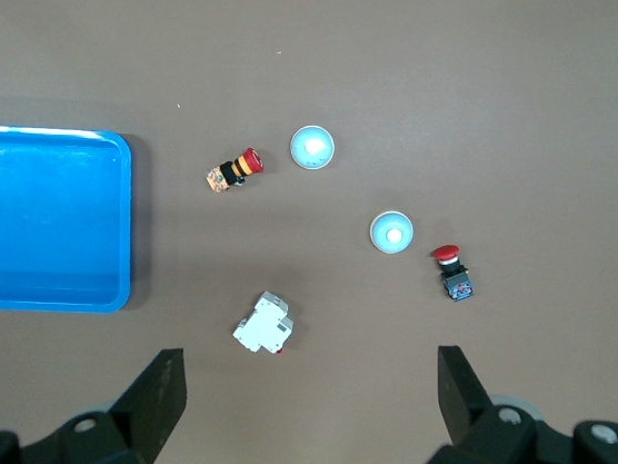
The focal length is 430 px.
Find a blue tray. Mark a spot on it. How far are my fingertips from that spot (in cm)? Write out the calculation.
Where the fingertips would meet: pixel (311, 355), depth ~ 16.4 cm
Blue tray: pixel (56, 186), depth ~ 63.6 cm
Ahead = object depth - fingertip depth = 63.6 - 16.4 = 47.2 cm
Right of the fingertips ~ -41.2 cm
Down from the fingertips ~ -7.8 cm
Straight-line distance = sqrt(ahead**2 + right**2 + down**2) = sqrt(47.2**2 + (-41.2)**2 + (-7.8)**2) = 63.1 cm
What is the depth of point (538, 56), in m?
0.635
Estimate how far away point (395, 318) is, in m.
0.666
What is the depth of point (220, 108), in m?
0.632
